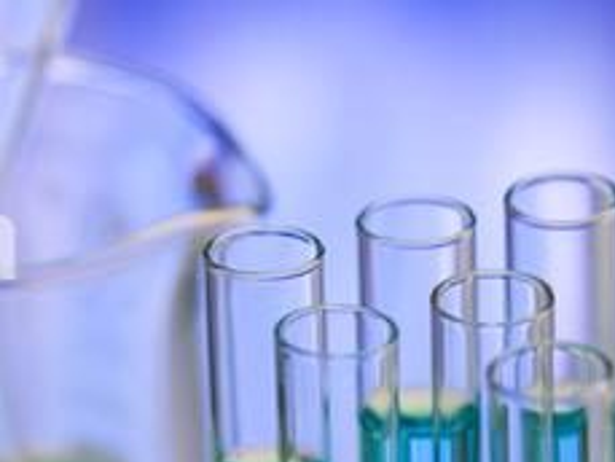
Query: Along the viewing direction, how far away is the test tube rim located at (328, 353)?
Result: approx. 0.718 m
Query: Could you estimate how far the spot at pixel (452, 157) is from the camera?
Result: approx. 0.939 m
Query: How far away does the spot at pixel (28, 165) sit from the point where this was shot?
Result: approx. 0.833 m
